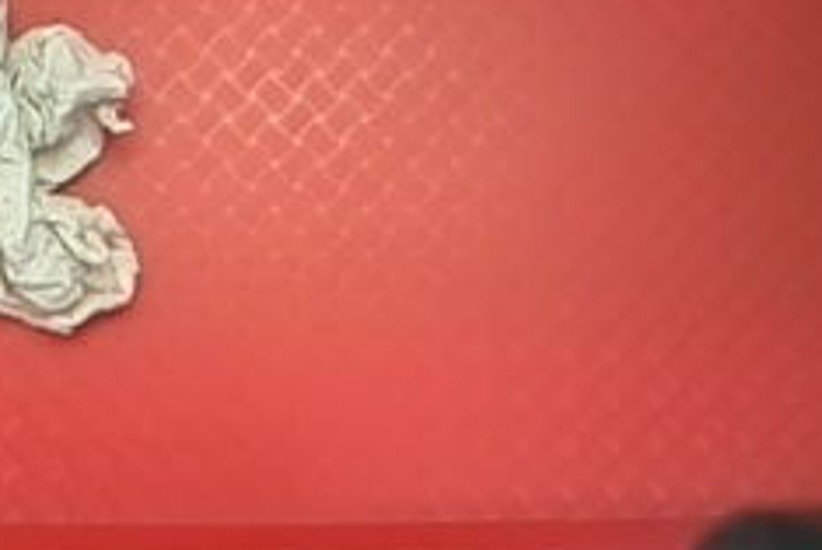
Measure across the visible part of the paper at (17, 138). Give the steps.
Physical size ≈ 7.3 cm
Edges: (15, 36), (21, 319)
Apparent size = sqrt((21 - 15)^2 + (319 - 36)^2) = 283 px
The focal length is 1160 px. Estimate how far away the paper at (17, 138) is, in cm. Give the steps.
Depth = focal length * physical size / apparent size = 1160 * 7.3 / 283 = 29.9 cm
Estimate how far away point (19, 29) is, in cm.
30.2
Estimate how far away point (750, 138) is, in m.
0.304
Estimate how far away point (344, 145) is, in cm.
30.1
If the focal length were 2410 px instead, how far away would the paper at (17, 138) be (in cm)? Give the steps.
Depth = focal length * physical size / apparent size = 2410 * 7.3 / 283 = 62.2 cm
